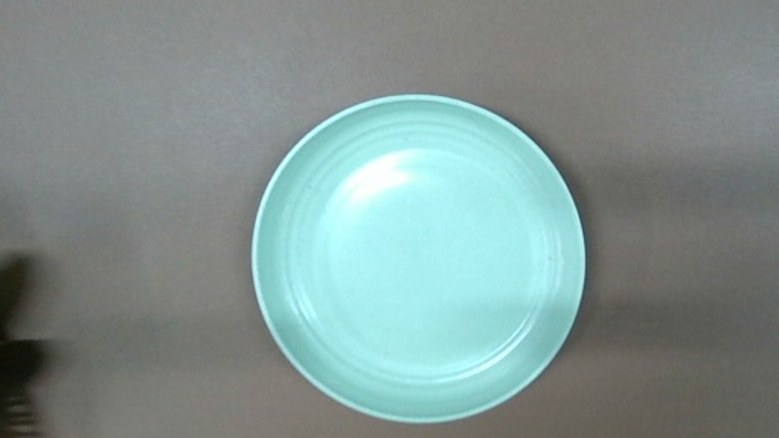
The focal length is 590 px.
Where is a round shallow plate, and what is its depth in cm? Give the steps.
Pixel: (421, 254)
Opposite edges: (253, 258), (584, 258)
Span in the image = 584 - 253 = 331 px
Real span ≈ 19.8 cm
Depth = focal length × real span / span in the image = 590 × 19.8 / 331 = 35.3 cm
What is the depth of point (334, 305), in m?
0.378
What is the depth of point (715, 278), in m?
0.377
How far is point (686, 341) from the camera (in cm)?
38.6
